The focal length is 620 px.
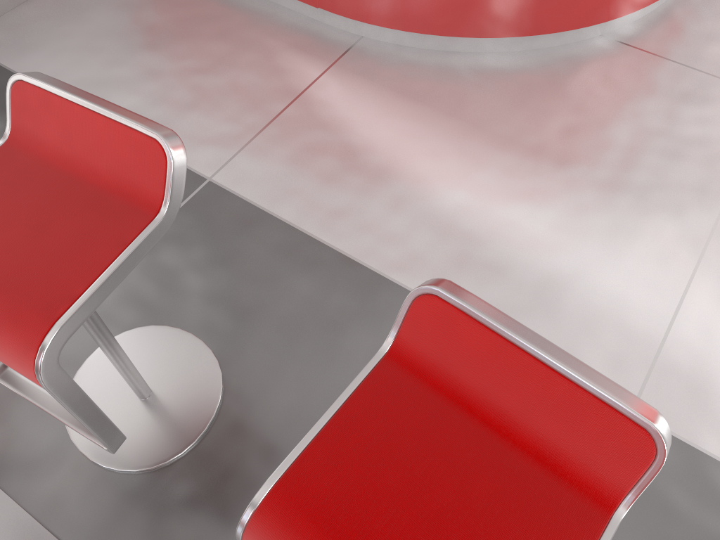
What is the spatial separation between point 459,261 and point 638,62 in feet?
4.09

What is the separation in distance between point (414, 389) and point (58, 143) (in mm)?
800

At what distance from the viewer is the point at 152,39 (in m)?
2.58

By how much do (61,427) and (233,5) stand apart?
1.90 metres

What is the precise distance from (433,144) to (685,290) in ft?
3.11

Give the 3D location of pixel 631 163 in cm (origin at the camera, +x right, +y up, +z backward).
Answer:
(95, 37, -217)

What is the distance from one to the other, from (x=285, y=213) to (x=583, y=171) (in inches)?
40.7

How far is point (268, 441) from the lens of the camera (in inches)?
64.0

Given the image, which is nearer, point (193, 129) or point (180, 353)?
point (180, 353)

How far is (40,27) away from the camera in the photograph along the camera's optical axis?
103 inches

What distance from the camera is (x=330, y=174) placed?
215cm

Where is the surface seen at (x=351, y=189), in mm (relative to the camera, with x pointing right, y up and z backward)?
(-27, 273, -2111)

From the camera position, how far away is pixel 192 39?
2.57 m

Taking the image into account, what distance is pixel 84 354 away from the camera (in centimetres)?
177

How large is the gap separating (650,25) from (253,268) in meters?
1.97

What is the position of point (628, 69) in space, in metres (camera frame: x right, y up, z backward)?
(1.06, 0.79, -2.45)

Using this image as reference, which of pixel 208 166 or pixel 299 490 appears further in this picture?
pixel 208 166

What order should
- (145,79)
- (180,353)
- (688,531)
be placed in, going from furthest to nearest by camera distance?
(145,79), (180,353), (688,531)

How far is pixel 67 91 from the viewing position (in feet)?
3.66

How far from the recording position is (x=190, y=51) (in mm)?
2527

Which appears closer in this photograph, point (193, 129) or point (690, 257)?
point (690, 257)

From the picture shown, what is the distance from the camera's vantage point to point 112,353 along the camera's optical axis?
145 cm

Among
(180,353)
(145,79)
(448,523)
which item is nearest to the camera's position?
(448,523)
